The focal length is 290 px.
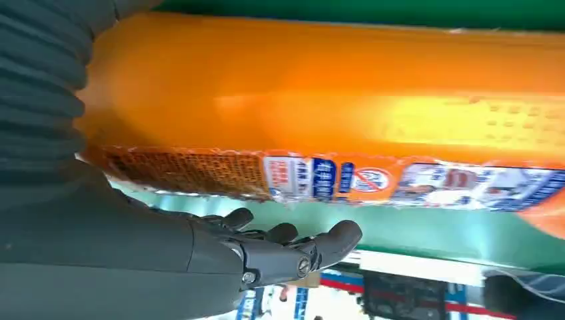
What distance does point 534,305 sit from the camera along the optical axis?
71.6 centimetres

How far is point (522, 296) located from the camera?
75.3 cm

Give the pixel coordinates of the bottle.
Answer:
[320, 101]
